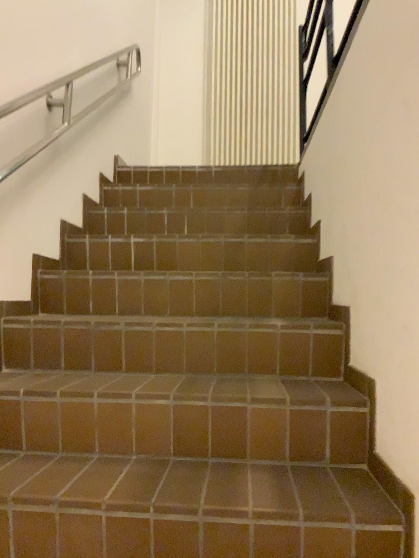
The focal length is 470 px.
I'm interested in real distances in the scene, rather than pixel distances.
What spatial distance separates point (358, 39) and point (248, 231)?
2.95 feet

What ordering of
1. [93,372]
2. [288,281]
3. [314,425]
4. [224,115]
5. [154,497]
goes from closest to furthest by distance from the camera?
1. [154,497]
2. [314,425]
3. [93,372]
4. [288,281]
5. [224,115]

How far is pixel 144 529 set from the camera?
0.99 metres

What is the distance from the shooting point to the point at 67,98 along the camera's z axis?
2.10 m

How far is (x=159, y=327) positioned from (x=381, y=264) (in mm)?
744

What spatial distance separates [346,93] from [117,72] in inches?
68.1

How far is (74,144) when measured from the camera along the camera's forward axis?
2.22 m

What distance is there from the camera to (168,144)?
4.18 m

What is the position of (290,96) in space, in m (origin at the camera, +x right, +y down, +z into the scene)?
(0.69, -1.50, 3.96)

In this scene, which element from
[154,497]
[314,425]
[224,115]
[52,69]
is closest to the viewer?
[154,497]

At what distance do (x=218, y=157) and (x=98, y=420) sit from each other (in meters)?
3.14

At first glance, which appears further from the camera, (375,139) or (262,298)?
(262,298)

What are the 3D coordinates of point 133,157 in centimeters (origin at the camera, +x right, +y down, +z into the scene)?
(-54, -82, 331)

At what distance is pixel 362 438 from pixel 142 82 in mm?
3199

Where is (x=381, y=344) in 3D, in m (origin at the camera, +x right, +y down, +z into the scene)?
(0.43, 0.18, 1.17)

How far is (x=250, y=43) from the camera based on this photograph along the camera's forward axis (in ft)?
13.5

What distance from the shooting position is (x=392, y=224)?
1.04m

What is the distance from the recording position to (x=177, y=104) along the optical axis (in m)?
4.24

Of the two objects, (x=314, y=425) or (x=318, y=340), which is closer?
(x=314, y=425)

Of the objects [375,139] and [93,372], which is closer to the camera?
[375,139]

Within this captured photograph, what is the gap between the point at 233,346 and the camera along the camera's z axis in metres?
1.54

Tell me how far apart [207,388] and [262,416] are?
0.56 ft

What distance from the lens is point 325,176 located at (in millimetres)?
2084
